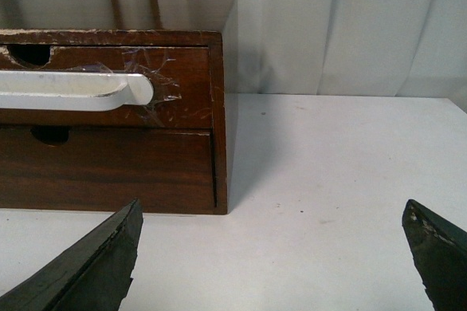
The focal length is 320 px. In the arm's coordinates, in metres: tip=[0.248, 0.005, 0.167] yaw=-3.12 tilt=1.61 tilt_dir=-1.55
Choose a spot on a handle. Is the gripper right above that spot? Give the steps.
Handle: at (10, 89)
Where the gripper would land: below the picture
Offset right in the picture ~ -0.219 m
Offset up in the picture ~ 0.194 m
Picture right, in the arm's axes = (cos(yaw), sin(yaw)) = (cos(-3.12), sin(-3.12)) = (-1.000, -0.022)
Picture up, in the arm's axes = (-sin(yaw), cos(yaw)) = (0.022, -1.000)
Move = offset right * picture right + offset up * picture up = -0.219 * (-1.000, -0.022) + 0.194 * (0.022, -1.000) = (0.223, -0.189) m
Goal = tip + move = (0.248, 0.005) + (0.223, -0.189) = (0.471, -0.184) m
Distance to move = sqrt(0.223**2 + (-0.189)**2) = 0.292 m
Lined up (within 0.02 m)? 0.292 >= 0.02, so no
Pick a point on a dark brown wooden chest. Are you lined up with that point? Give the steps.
Dark brown wooden chest: at (162, 153)
Where the gripper would land: below the picture
Offset right in the picture ~ -0.089 m
Offset up in the picture ~ 0.196 m
Picture right, in the arm's axes = (cos(yaw), sin(yaw)) = (cos(-3.12), sin(-3.12)) = (-1.000, -0.022)
Picture up, in the arm's axes = (-sin(yaw), cos(yaw)) = (0.022, -1.000)
Move = offset right * picture right + offset up * picture up = -0.089 * (-1.000, -0.022) + 0.196 * (0.022, -1.000) = (0.093, -0.194) m
Goal = tip + move = (0.248, 0.005) + (0.093, -0.194) = (0.341, -0.189) m
Distance to move = sqrt(0.093**2 + (-0.194)**2) = 0.215 m
Lined up (within 0.02 m)? 0.215 >= 0.02, so no
